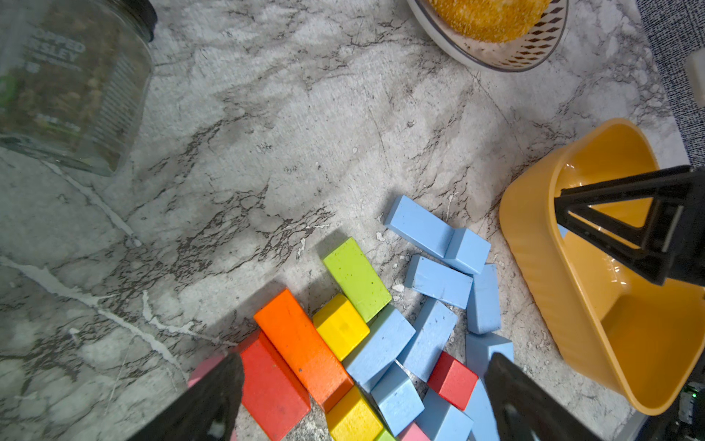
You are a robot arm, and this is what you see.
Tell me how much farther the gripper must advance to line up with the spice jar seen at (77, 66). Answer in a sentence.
Along the tool axis, the spice jar seen at (77, 66) sits beyond the tool tip by 0.085 metres.
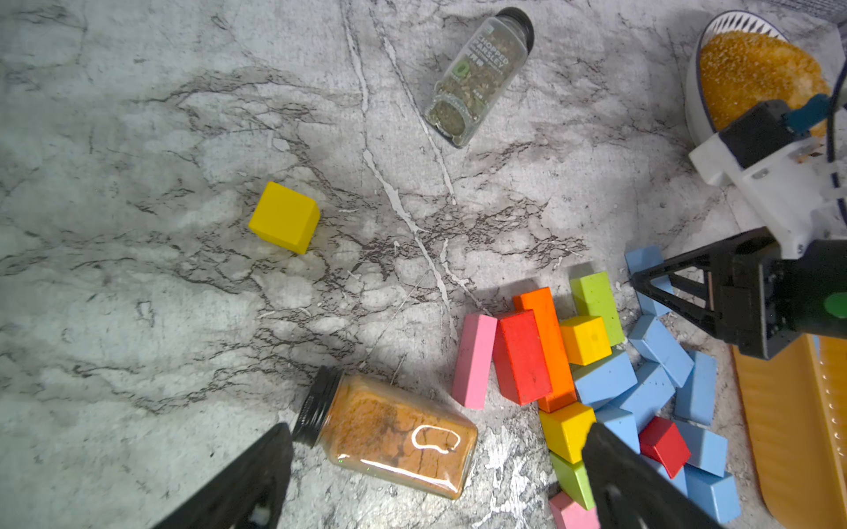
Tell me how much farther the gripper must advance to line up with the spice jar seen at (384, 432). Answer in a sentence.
Along the tool axis, the spice jar seen at (384, 432) sits beyond the tool tip by 0.047 metres.
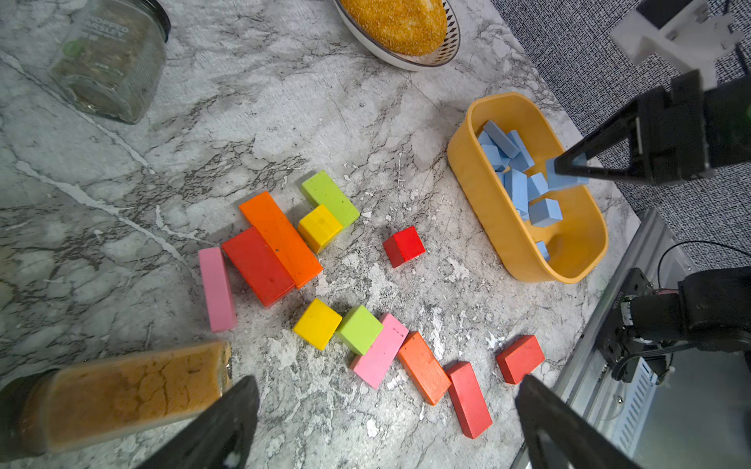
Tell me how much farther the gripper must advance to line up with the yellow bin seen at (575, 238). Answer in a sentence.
Along the tool axis, the yellow bin seen at (575, 238) sits beyond the tool tip by 0.279 metres.
